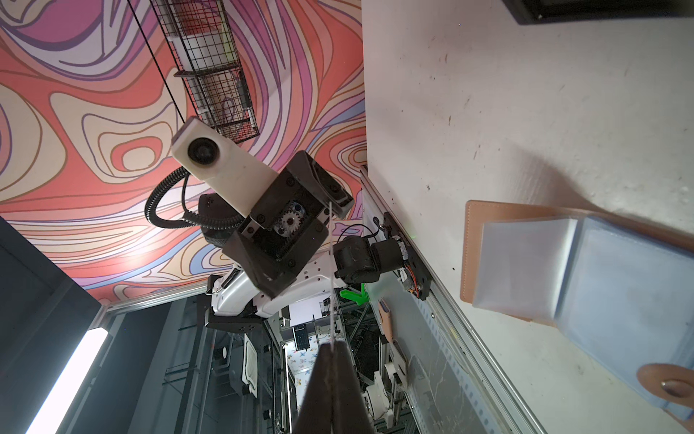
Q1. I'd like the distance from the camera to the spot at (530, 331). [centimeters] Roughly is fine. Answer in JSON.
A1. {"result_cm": 24}

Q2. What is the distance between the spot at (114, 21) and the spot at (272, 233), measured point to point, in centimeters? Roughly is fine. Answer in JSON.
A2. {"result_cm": 55}

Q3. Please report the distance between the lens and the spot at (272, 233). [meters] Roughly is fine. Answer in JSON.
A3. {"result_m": 0.23}

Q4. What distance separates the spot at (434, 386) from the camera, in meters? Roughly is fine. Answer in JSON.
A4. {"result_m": 0.52}

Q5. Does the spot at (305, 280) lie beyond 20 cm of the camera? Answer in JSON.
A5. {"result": true}

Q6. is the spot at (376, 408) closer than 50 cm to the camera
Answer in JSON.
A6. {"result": false}

